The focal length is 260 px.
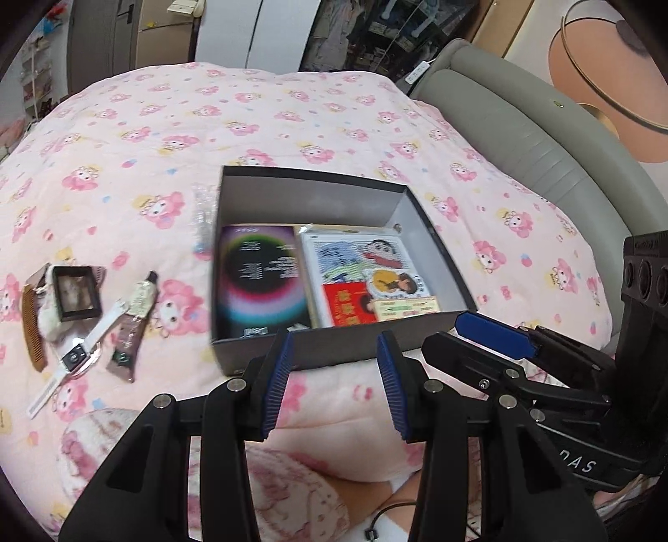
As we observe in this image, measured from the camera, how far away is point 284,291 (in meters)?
0.290

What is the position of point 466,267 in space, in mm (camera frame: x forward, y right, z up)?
(459, 264, 11)

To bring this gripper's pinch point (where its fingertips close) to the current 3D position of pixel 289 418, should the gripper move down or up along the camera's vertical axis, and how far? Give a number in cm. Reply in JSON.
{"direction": "down", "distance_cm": 12.1}

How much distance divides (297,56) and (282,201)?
1694 mm

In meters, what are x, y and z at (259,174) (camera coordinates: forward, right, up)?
(0.317, -0.097, 0.132)

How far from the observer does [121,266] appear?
0.864 ft

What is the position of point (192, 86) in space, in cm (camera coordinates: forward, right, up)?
(60.8, -47.9, 63.7)

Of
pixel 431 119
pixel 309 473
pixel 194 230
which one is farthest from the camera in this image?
pixel 431 119

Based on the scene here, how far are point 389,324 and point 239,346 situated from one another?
0.443 ft

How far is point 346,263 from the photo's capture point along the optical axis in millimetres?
349

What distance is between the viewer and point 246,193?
332 mm

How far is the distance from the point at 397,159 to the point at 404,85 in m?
0.985

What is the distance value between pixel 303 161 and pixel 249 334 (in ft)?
1.323

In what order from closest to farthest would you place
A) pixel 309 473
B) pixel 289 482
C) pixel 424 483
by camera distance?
pixel 424 483
pixel 289 482
pixel 309 473

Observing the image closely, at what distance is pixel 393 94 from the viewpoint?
0.850 metres

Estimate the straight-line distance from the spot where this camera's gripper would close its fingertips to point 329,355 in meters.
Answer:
0.136

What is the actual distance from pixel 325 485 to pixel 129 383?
0.236m

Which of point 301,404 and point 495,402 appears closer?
point 495,402

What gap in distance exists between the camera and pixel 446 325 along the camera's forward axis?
0.293m

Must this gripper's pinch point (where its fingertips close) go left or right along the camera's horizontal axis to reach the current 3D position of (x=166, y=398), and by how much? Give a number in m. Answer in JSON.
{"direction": "left", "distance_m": 0.055}

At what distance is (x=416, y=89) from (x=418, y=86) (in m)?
0.025

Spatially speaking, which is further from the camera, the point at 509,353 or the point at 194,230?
the point at 194,230

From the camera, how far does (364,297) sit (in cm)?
32.1

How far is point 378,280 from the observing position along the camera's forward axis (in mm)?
343

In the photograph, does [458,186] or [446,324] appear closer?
[446,324]

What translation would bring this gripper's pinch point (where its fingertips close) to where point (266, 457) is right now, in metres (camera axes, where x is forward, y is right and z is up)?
(0.054, -0.061, -0.134)

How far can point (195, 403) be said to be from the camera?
0.070 metres
